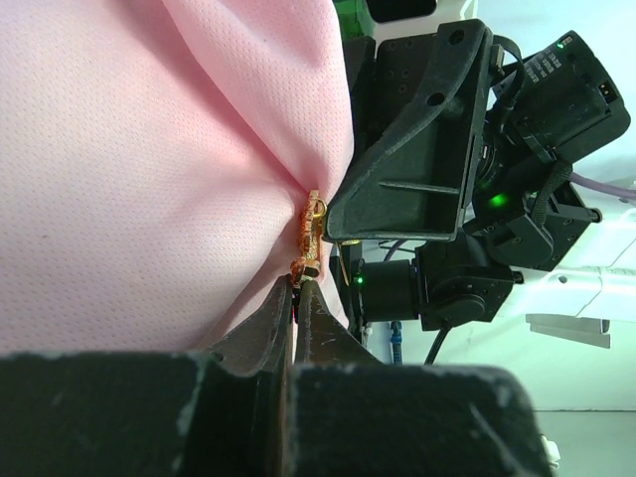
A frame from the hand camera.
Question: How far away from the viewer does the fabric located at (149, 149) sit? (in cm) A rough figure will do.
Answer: 13

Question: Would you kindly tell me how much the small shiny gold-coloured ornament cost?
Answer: Sorry, I can't tell its price from the photo.

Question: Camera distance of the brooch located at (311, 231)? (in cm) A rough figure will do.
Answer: 15

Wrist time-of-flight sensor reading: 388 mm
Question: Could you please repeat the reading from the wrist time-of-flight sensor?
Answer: Certainly, it reads 388 mm.

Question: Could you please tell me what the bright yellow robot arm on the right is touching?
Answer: Actually, that robot arm is black, not yellow; it's touching the cloth.

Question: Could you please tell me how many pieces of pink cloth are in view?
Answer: There is one piece of pink cloth in view.

